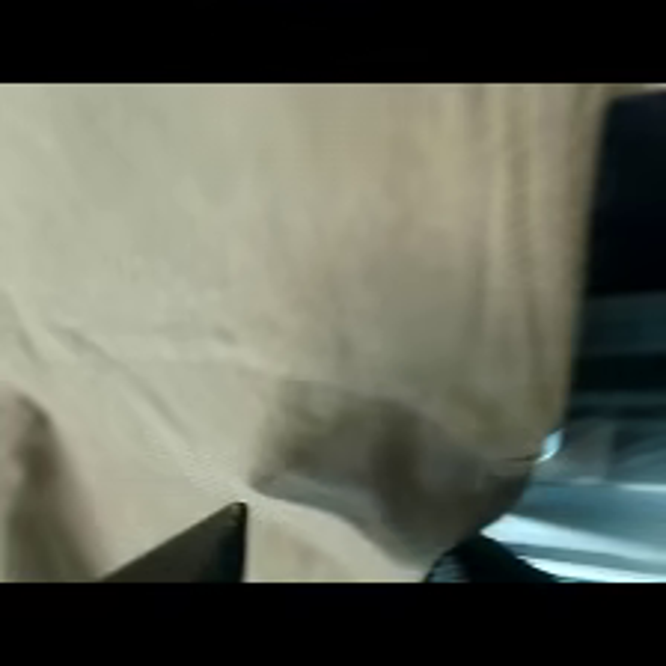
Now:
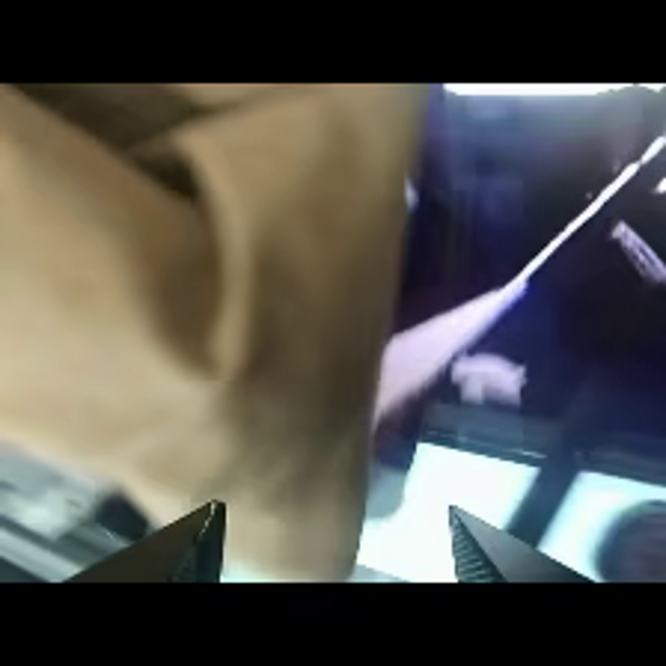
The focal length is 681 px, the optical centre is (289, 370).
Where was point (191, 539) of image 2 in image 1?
on the gripper
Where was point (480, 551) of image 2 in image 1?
on the gripper
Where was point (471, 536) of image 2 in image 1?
on the gripper
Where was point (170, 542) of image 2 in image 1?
on the gripper
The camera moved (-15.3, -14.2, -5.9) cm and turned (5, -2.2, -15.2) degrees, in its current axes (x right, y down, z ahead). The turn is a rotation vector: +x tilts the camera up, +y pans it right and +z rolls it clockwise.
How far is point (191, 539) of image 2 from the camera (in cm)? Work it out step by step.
In image 1: it moves with the camera, so can't triangulate
Depth by eye ≈ 16.6 cm
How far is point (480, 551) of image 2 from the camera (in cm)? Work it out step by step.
In image 1: it moves with the camera, so can't triangulate
Depth by eye ≈ 16.3 cm
